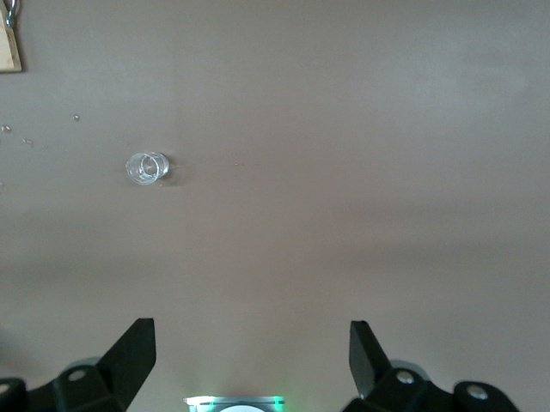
- How far apart are pixel (345, 92) and pixel (0, 136) in real space, point to point (mm)?
- 577mm
- How far apart are pixel (394, 330) and pixel (114, 227) in real space, point to point (mm)?
- 563mm
- How far apart are pixel (507, 392) and pixel (68, 55) in real space, point to point (mm)?
- 1044mm
